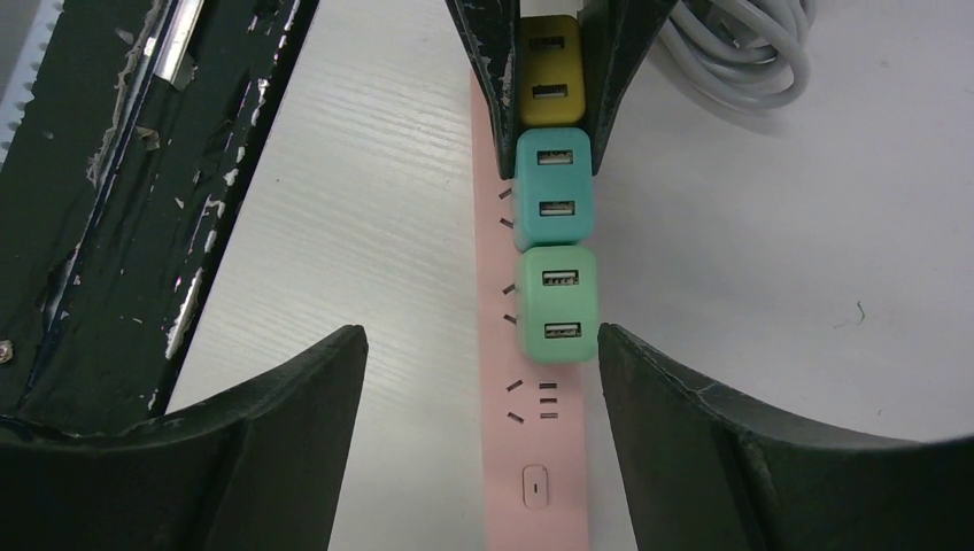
If the photo were a map with north at the top, would the teal USB plug @ column 553, row 194 be south of the pink socket strip @ column 532, row 402?
Options: yes | no
no
In pixel coordinates where y counts downward from the top row, which of the pink socket strip @ column 532, row 402 or the teal USB plug @ column 553, row 194 has the larger y value?
Options: the pink socket strip | the teal USB plug
the pink socket strip
